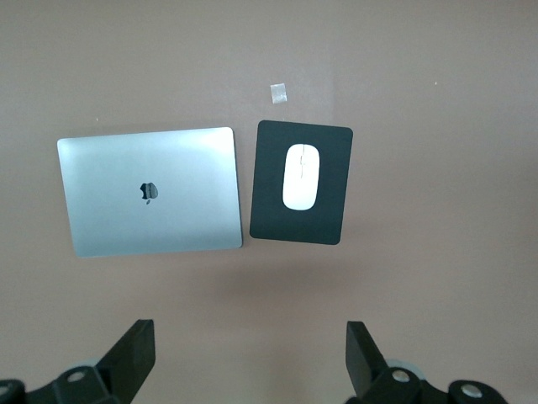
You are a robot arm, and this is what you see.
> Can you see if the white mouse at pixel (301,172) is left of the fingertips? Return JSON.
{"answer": false}
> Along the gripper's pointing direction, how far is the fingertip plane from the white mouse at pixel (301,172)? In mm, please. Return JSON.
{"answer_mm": 414}
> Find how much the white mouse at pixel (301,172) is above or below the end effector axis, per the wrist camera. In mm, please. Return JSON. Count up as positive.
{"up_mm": 85}
